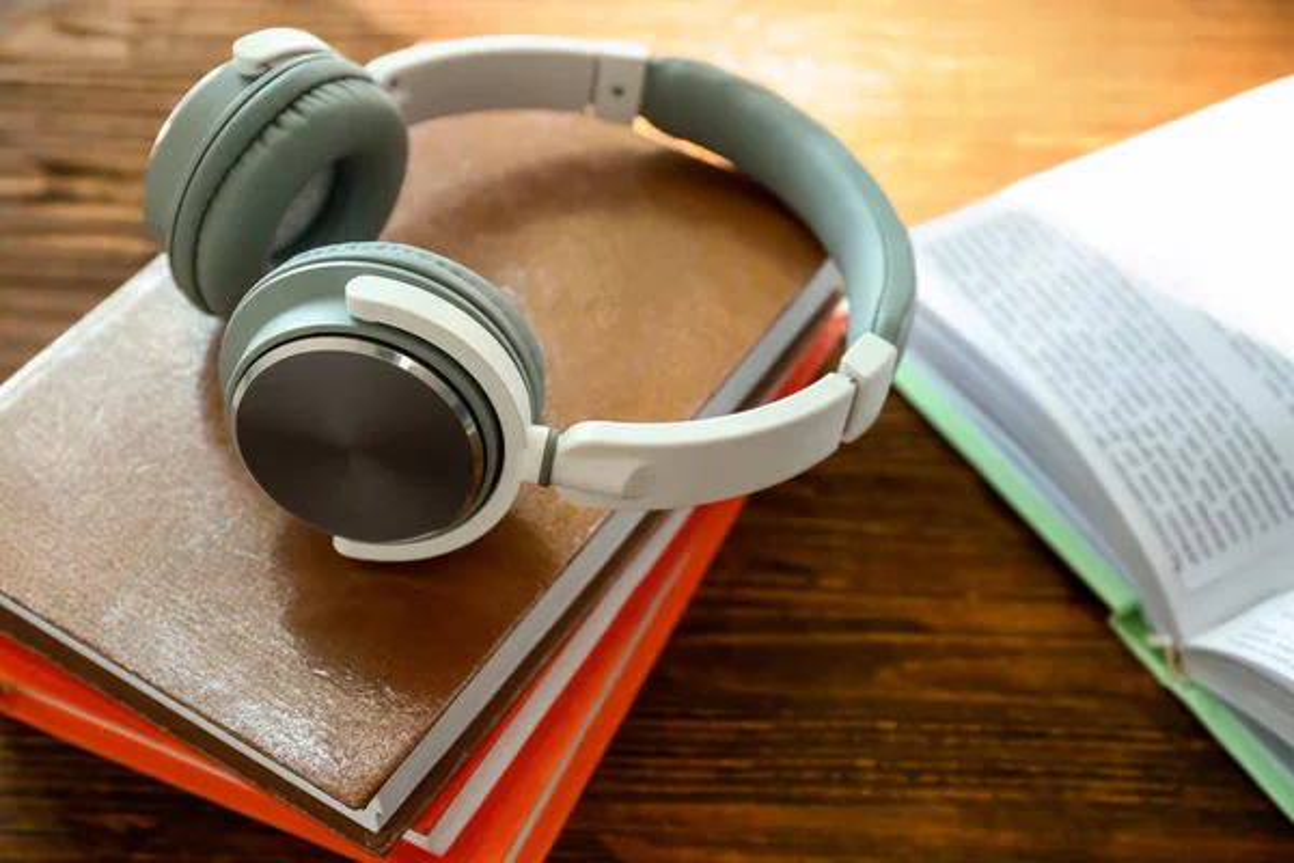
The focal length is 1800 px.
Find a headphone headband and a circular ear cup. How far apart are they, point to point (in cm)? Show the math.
Headphone headband: at (699, 124), depth ≈ 51.2 cm
Circular ear cup: at (451, 292), depth ≈ 37.8 cm
Offset across the image ≈ 8.1 cm
Depth offset = 51.2 − 37.8 = 13.4 cm
Total distance = √(offset across the image² + depth offset²) = √(8.1² + 13.4²) = 15.7 cm
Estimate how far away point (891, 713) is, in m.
0.45
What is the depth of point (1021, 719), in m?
0.45
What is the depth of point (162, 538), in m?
0.41
